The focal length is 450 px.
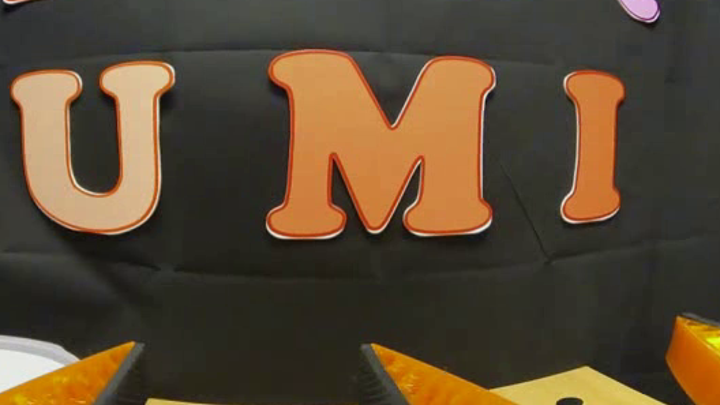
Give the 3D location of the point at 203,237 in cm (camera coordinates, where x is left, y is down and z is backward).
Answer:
(19.0, 5.3, -51.2)

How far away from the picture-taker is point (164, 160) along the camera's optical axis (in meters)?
0.498

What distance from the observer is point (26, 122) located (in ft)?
1.487

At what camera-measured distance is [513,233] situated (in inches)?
24.52

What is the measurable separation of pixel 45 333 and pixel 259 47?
21.56 inches

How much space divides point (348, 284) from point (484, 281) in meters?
0.208

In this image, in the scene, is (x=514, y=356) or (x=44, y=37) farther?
(x=514, y=356)

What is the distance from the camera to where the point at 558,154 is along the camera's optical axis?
63.5 cm

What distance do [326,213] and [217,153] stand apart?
15.9cm

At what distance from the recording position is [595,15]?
0.665m

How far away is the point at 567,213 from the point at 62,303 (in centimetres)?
75.4

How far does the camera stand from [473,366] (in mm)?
640

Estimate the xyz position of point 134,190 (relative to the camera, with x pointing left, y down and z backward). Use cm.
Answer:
(27.9, -1.2, -49.1)

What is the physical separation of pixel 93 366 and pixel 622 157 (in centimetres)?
79.5

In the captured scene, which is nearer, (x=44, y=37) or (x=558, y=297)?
(x=44, y=37)

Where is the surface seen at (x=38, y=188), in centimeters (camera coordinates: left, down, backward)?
(41.6, -0.9, -46.0)

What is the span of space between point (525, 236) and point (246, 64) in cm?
48.8

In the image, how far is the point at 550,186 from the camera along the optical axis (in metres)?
0.634

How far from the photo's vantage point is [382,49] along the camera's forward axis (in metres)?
0.563

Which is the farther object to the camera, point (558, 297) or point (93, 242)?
point (558, 297)

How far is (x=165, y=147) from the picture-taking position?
0.499 m
